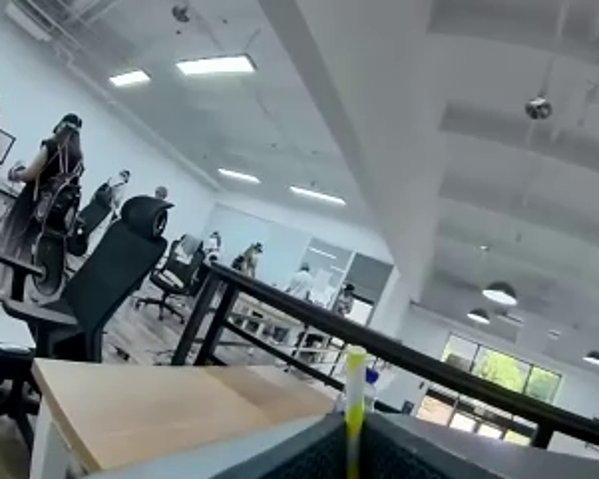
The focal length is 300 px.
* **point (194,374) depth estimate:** 0.702 metres
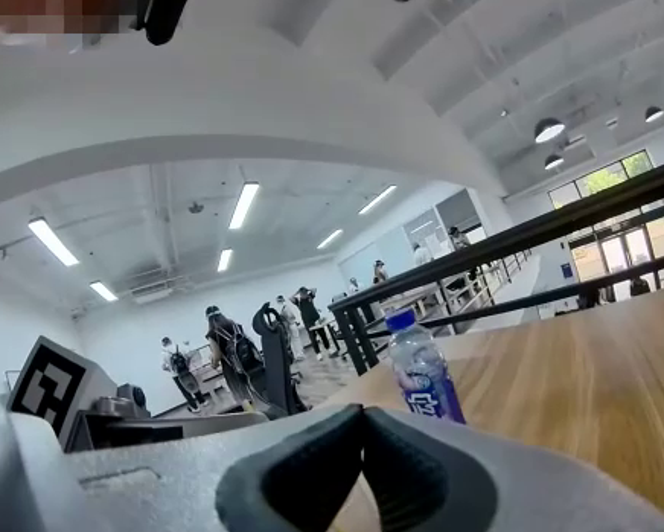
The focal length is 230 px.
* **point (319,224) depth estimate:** 5.913 metres
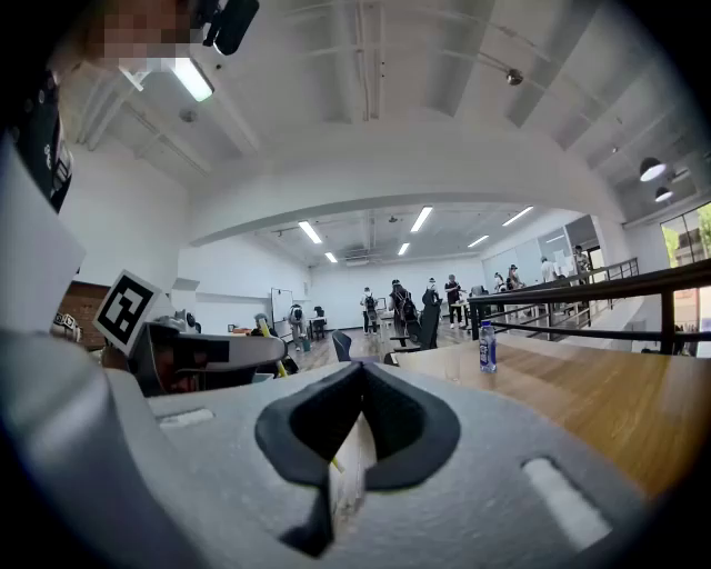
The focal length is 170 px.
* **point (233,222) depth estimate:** 1.760 metres
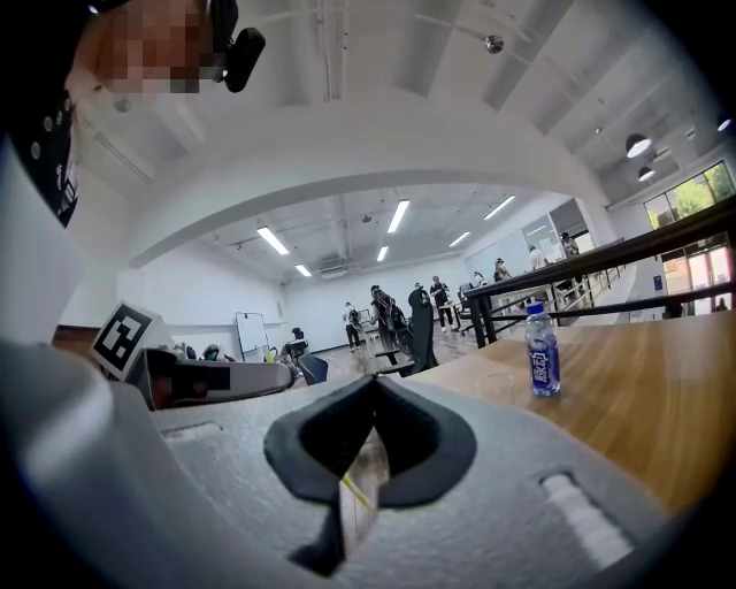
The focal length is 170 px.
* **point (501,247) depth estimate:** 4.644 metres
